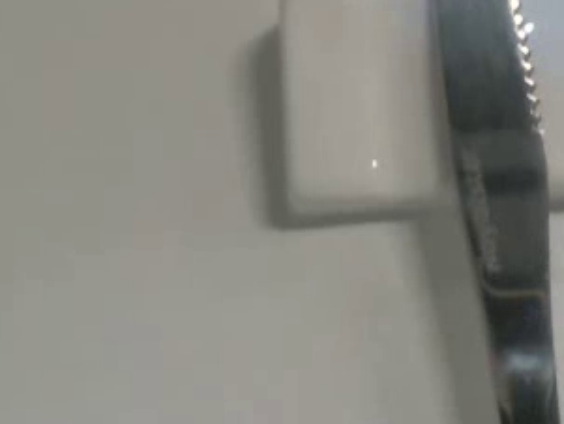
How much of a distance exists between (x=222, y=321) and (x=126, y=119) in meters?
0.049

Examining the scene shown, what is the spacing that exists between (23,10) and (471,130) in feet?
0.340

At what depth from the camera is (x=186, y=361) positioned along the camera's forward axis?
0.773 ft

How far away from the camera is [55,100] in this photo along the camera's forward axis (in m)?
0.249

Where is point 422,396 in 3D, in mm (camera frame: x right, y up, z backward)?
(29, -38, -229)

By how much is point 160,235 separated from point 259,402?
0.042m

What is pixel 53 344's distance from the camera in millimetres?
239

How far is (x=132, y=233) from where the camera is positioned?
24.2cm

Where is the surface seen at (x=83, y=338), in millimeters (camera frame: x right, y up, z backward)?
(-42, -27, -238)

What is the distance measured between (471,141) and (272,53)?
0.166 feet

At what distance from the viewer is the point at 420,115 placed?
0.737 feet

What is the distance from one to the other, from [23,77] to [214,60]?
0.043 metres

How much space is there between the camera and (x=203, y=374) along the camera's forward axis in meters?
0.235

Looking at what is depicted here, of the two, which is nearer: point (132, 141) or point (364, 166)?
point (364, 166)

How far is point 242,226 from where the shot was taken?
0.787 feet

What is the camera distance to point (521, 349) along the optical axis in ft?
0.725

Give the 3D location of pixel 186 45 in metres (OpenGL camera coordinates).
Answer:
(-0.021, 0.036, -0.249)

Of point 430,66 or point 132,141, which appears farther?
point 132,141

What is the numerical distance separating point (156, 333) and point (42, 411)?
2.9cm

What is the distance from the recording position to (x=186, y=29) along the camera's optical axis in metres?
0.250
